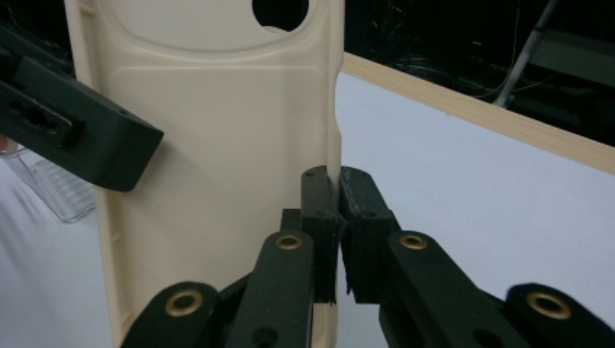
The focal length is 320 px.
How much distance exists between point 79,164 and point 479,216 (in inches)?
10.58

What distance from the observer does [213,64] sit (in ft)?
0.283

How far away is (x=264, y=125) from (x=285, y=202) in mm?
24

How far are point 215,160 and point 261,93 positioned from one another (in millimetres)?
24

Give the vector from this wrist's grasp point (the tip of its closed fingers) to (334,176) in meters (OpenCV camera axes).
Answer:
(-0.001, -0.006, -0.022)

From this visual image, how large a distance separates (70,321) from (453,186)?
0.302 metres

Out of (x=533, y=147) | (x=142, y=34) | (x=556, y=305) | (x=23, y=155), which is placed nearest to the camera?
(x=556, y=305)

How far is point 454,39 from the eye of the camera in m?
1.609

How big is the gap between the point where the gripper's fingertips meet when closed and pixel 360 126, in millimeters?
244

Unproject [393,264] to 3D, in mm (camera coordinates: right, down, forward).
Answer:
(18, 19, 66)

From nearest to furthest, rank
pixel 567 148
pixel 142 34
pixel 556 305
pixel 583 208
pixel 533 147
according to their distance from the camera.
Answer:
1. pixel 556 305
2. pixel 142 34
3. pixel 583 208
4. pixel 533 147
5. pixel 567 148

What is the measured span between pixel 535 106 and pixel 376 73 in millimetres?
1490

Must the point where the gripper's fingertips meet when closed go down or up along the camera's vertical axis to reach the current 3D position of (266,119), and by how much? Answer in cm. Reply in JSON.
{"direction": "up", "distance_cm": 2.2}

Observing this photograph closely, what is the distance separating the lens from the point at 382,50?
175.4 cm

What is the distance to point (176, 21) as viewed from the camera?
83 millimetres

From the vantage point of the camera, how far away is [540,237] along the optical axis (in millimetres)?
243

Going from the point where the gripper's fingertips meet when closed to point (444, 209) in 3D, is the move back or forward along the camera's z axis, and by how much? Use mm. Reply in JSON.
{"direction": "forward", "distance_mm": 150}

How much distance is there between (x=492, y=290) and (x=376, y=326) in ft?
0.282

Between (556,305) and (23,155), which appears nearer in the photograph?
(556,305)

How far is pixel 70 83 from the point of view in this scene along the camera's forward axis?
8.6 centimetres

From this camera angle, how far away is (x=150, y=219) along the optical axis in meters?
0.095

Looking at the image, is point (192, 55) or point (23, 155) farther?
point (23, 155)

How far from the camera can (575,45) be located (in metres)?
1.224

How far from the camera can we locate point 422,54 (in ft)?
6.090

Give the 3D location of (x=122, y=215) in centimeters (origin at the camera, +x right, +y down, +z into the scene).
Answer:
(-5.5, 1.3, 9.3)

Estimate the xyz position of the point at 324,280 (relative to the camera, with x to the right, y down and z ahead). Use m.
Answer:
(0.004, 0.026, 0.075)

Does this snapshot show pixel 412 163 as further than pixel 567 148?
No
